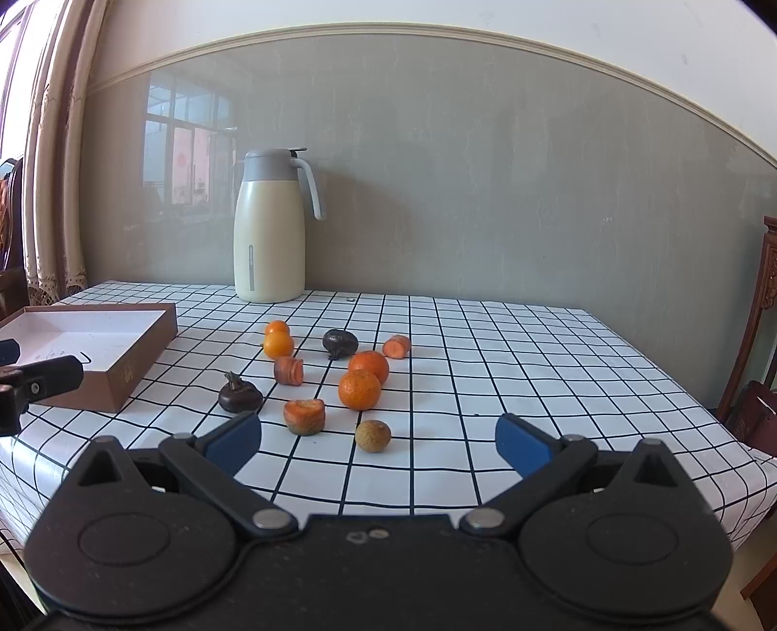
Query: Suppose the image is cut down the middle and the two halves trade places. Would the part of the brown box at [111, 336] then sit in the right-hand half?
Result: yes
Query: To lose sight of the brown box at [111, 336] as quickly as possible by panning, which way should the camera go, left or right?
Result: right
